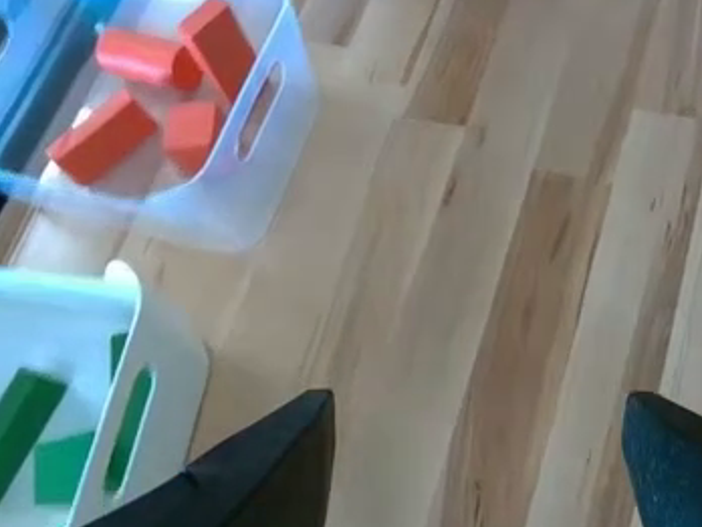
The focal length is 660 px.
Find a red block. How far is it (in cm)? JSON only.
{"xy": [210, 31], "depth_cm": 35.6}
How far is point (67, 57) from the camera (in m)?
0.428
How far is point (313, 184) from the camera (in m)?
0.381
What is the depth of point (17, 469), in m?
0.341
